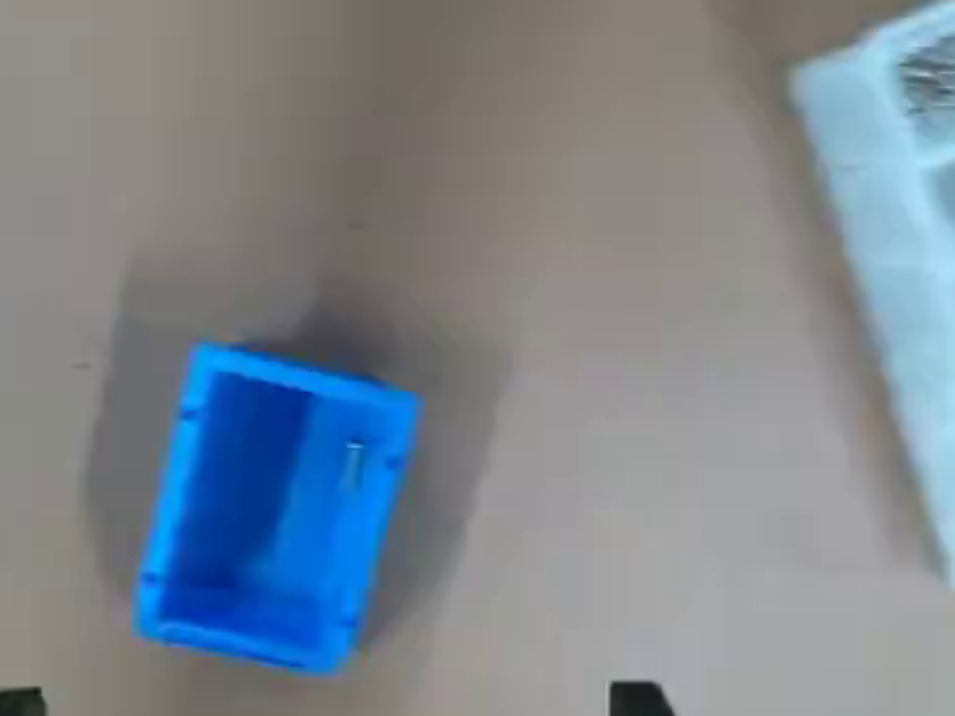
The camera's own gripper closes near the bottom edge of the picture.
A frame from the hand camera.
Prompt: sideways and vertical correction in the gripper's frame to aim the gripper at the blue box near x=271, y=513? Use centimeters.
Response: Left 6.1 cm / down 8.2 cm.

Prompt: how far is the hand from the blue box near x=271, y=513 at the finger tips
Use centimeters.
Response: 40.3 cm.

